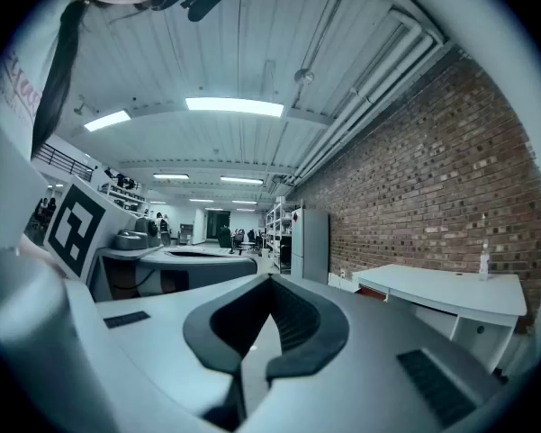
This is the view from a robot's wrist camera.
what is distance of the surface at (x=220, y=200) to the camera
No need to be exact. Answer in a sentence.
The depth at the surface at (x=220, y=200) is 4.6 meters.
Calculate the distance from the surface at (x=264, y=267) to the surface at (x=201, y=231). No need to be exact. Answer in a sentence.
distance from the surface at (x=264, y=267) to the surface at (x=201, y=231) is roughly 2.7 meters
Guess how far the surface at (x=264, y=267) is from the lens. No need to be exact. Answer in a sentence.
The distance between the lens and the surface at (x=264, y=267) is 4.0 meters.
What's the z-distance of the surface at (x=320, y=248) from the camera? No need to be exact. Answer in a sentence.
The distance between the camera and the surface at (x=320, y=248) comes out to 2.3 meters.
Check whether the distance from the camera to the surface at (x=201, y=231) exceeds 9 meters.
No.
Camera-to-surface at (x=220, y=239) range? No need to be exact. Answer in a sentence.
The image puts the surface at (x=220, y=239) at a depth of 3.1 meters.
